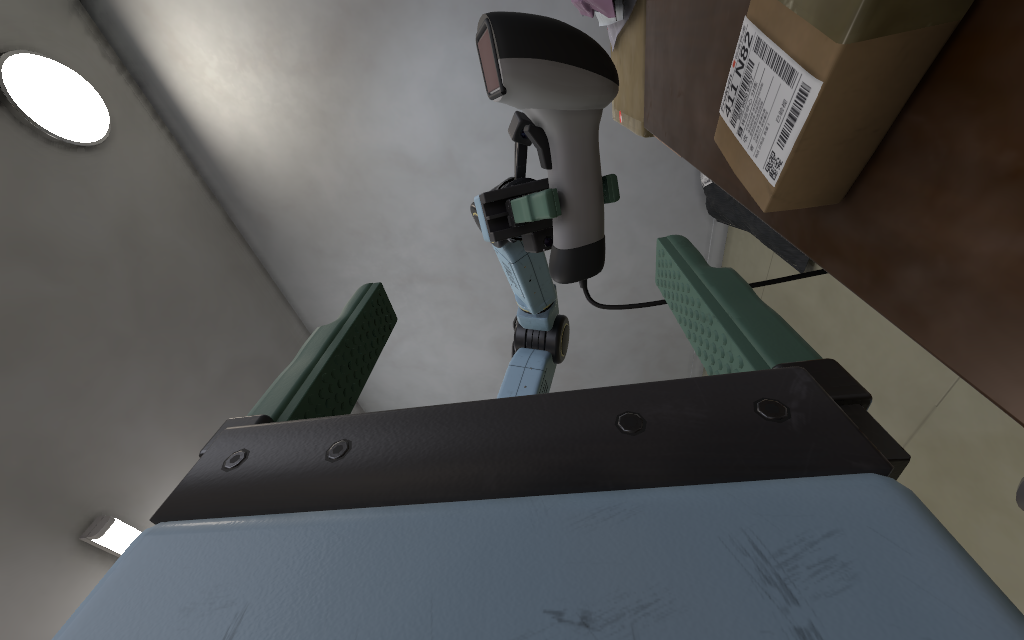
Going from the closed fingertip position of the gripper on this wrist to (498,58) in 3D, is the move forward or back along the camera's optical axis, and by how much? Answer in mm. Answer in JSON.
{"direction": "forward", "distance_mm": 65}

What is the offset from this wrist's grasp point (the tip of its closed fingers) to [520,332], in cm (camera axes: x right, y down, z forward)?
(1.4, 3.9, 53.2)

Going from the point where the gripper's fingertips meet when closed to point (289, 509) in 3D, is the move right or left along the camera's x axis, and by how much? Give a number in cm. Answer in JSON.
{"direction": "left", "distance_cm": 3.6}

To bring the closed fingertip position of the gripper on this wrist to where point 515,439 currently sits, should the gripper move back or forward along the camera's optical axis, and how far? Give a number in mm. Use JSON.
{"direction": "back", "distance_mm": 92}

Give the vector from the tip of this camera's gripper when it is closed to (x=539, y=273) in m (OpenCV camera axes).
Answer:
(0.040, -0.055, 0.405)

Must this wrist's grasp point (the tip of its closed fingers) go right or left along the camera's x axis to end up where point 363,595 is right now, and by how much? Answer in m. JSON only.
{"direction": "left", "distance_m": 0.020}

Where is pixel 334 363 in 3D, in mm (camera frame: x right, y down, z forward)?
(-56, 14, 116)

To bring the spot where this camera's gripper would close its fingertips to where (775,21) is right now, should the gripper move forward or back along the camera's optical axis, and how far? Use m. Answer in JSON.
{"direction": "forward", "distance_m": 0.029}

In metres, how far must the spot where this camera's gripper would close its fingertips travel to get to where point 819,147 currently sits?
0.168

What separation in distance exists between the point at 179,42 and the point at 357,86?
0.713 metres

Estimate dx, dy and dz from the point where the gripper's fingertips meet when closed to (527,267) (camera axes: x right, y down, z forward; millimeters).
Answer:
(21, -60, 380)

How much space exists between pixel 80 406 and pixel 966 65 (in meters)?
2.057

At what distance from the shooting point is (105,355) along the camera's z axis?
4.467 feet

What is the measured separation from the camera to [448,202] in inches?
74.50

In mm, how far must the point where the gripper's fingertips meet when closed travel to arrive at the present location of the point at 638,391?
95

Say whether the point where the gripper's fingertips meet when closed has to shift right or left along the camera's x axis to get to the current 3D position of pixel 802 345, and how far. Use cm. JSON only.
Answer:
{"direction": "right", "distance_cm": 6.2}

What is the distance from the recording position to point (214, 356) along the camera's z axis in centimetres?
178.0

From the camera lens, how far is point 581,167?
0.268 meters

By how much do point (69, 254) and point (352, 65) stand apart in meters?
1.249

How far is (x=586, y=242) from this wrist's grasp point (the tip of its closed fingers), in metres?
0.160
